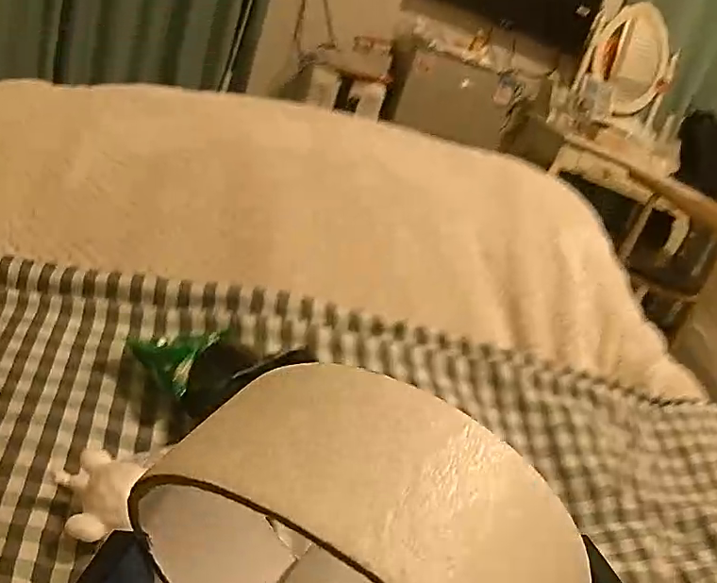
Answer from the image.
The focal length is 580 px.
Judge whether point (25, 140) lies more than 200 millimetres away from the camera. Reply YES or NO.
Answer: YES
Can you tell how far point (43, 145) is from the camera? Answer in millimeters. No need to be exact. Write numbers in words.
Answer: four hundred ninety-one millimetres
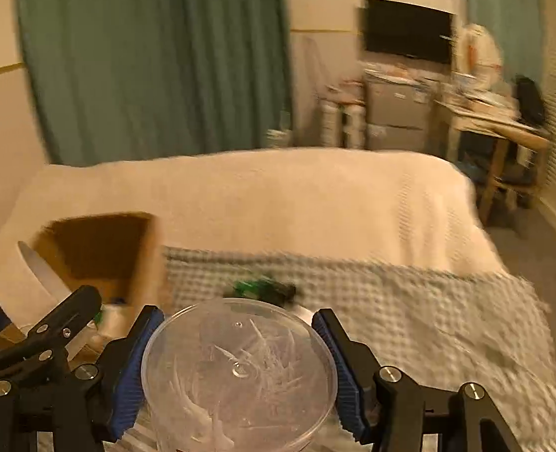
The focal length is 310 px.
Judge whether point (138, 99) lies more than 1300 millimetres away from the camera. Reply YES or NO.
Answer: YES
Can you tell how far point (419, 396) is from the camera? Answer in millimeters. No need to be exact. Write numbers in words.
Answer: seventy-three millimetres
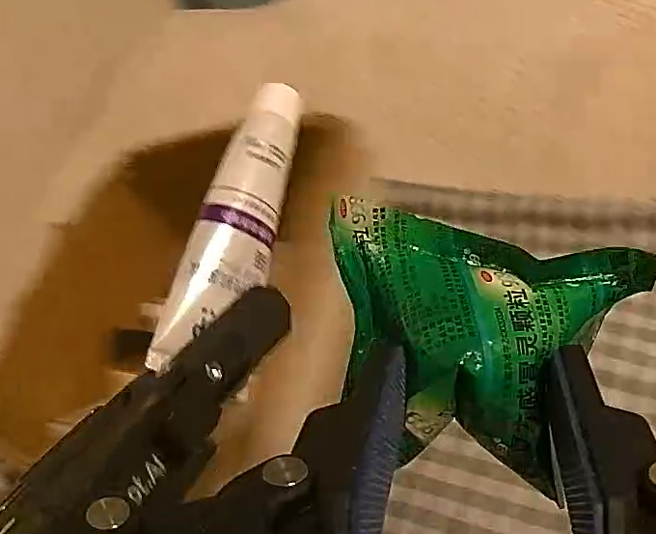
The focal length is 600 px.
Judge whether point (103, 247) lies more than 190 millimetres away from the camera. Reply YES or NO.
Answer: YES
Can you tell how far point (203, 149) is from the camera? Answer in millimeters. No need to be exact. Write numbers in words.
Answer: four hundred forty-eight millimetres
